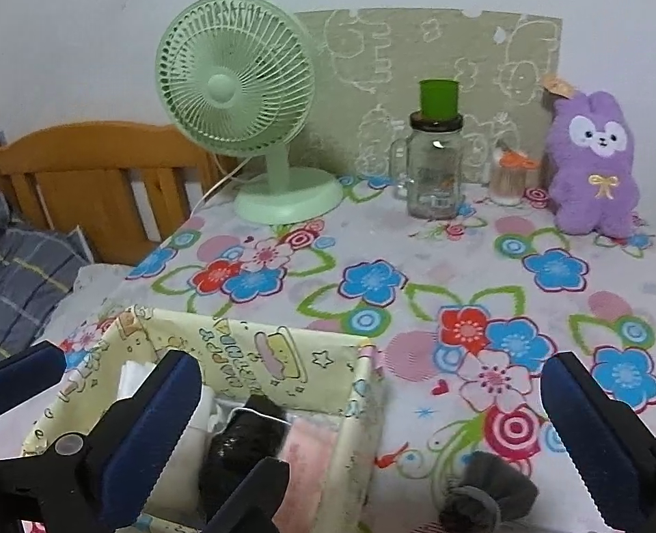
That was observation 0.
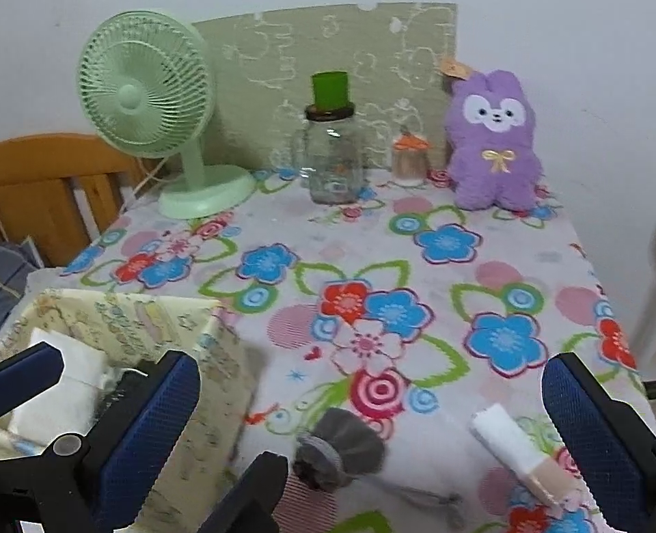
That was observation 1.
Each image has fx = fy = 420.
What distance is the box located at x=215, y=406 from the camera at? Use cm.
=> Approx. 27.0 centimeters.
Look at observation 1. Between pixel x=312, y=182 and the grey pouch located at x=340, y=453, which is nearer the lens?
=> The grey pouch located at x=340, y=453.
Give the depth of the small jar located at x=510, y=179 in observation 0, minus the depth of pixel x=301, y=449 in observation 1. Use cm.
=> 29.8 centimeters.
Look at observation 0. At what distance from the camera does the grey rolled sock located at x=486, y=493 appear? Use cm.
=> Approx. 21.8 centimeters.
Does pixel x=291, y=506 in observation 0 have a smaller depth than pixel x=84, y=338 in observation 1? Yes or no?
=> Yes.
